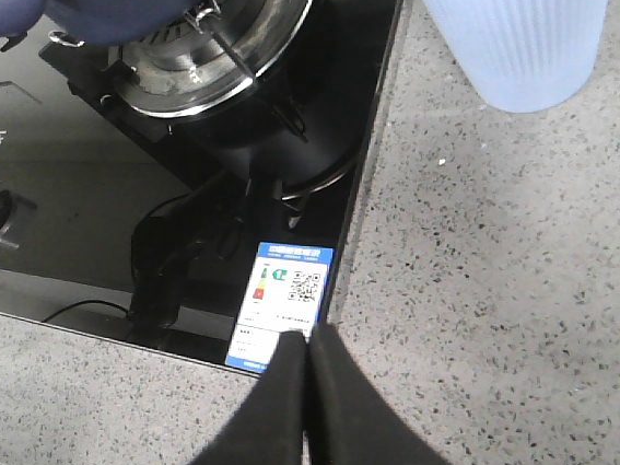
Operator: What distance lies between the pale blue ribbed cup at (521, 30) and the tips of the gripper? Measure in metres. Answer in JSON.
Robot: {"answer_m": 0.153}
